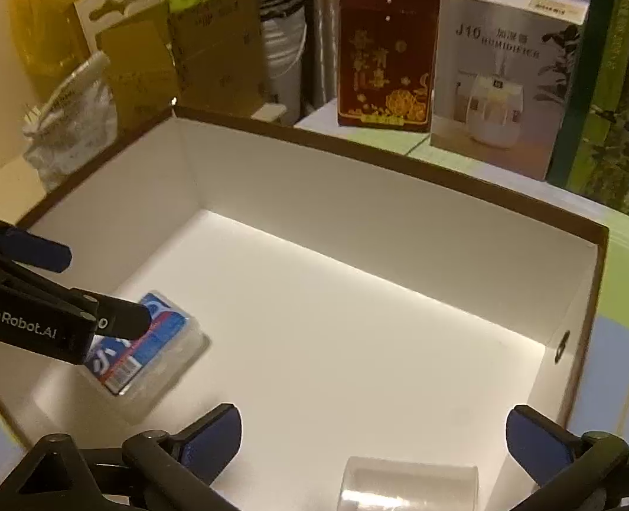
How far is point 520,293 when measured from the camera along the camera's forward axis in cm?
26.2

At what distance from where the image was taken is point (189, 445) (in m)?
0.10

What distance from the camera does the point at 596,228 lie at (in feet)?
0.66

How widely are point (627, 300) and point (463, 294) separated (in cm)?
15.5

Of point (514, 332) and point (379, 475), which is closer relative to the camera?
point (379, 475)

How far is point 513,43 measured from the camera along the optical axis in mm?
339

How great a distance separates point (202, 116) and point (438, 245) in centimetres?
20.7

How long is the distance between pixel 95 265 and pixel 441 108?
362 millimetres

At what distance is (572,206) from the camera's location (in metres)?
0.39

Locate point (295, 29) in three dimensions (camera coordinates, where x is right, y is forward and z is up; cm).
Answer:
(-8.2, 128.4, 72.3)

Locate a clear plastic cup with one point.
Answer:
(408, 498)

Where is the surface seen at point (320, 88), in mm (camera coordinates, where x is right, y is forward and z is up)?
(8, 1579, 629)

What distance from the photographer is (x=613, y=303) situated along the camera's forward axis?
0.30 meters

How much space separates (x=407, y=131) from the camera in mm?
491

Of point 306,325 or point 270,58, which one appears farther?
point 270,58

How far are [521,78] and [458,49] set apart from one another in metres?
0.07

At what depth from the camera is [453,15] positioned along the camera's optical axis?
354mm

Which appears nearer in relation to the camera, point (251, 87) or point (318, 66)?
point (251, 87)
